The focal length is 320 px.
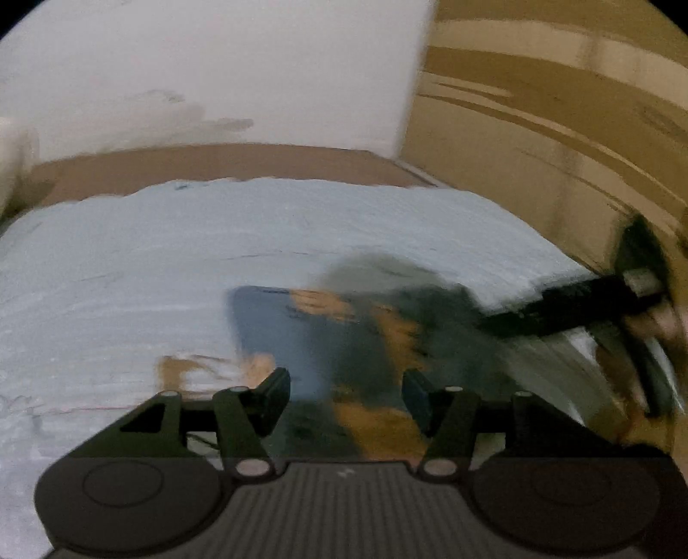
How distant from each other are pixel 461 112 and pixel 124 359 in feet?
4.250

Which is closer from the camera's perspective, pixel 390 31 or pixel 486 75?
pixel 486 75

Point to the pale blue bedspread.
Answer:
[129, 267]

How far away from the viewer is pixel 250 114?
1.138 meters

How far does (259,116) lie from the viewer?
1.160m

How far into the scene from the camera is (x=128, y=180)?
2.289 feet

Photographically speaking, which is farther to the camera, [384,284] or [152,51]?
[152,51]

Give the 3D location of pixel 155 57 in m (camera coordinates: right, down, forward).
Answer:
(-0.750, -0.911, 0.808)

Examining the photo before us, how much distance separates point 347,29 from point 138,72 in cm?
88.3

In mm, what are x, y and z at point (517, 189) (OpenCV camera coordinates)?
(548, -337, 902)

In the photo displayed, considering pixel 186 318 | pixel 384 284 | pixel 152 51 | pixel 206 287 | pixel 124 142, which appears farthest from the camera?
pixel 124 142

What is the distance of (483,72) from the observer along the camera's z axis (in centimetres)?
90.4

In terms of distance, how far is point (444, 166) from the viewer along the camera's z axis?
1.198 meters

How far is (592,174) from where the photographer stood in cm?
64.4

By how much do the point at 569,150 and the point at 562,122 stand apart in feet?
0.308

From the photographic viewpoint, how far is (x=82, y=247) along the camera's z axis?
319 mm

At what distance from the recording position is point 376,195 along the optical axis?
634 millimetres

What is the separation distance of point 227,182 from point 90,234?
0.299 m

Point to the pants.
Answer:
(301, 340)
